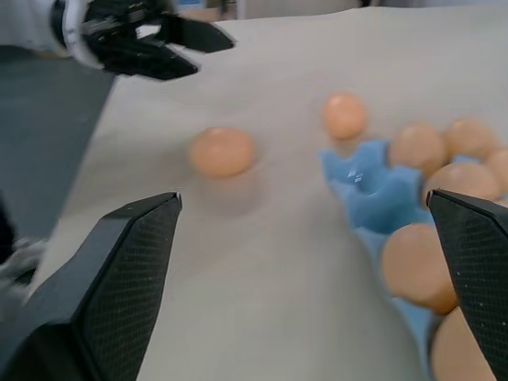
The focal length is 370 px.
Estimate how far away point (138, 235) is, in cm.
7.6
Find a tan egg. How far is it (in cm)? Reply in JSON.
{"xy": [414, 270], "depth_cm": 18.0}
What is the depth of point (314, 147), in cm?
32.9
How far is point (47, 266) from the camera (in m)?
0.23
